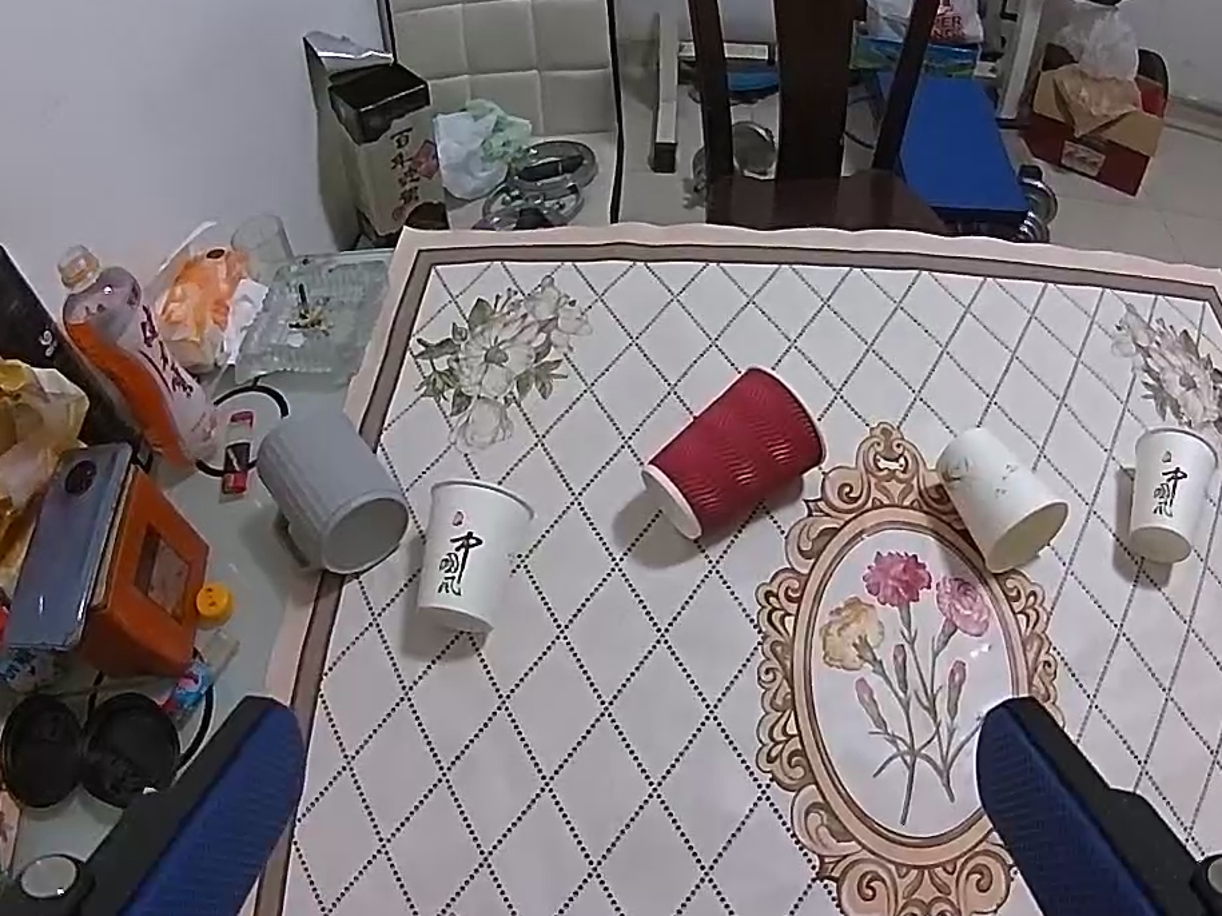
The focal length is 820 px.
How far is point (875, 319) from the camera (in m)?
0.706
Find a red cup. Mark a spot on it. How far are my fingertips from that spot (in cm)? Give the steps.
Where the fingertips would meet: pixel (633, 675), depth ≈ 13.1 cm
Red cup: pixel (751, 439), depth ≈ 55.0 cm
Ahead = object depth - fingertip depth = 55.0 - 13.1 = 41.9 cm
Right of the fingertips ≈ 7.8 cm
Down from the fingertips ≈ -5.0 cm
Straight-line distance = √(ahead² + right² + down²) = √(41.9² + 7.8² + (-5.0)²) = 42.9 cm
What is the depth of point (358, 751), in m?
0.504
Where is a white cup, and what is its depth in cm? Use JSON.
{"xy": [1011, 512], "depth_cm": 51.5}
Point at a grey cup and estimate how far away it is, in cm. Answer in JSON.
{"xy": [343, 512], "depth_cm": 52.6}
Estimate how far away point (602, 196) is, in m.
1.315
